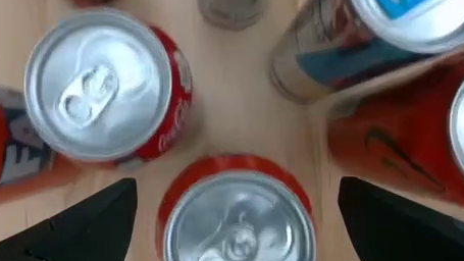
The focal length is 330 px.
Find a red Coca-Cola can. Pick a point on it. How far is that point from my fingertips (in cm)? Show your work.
Where the fingertips would meet: pixel (242, 188), depth: about 10.9 cm
Red Coca-Cola can: pixel (109, 83), depth: about 11.9 cm
Ahead = object depth - fingertip depth = 11.9 - 10.9 = 1.0 cm
Right of the fingertips: about -4.6 cm
Down from the fingertips: about -3.6 cm
Distance = sqrt(ahead^2 + right^2 + down^2) = sqrt(1.0^2 + (-4.6)^2 + (-3.6)^2) = 5.9 cm
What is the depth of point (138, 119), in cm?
11.8
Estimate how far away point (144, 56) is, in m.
0.119
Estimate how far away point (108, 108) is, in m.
0.118
